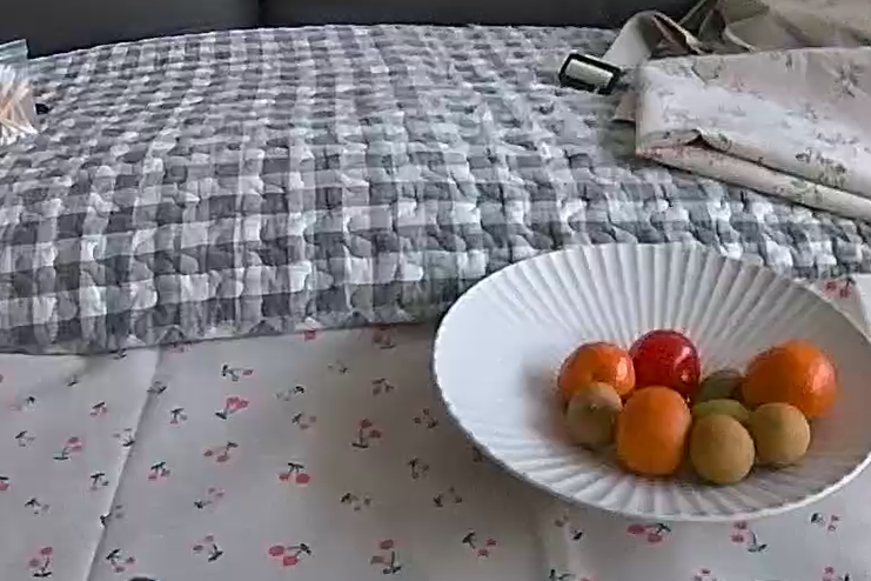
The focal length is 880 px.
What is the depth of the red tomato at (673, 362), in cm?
41.6
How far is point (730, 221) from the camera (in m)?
0.501
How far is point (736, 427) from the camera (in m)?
0.341
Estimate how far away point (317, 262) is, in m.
0.478
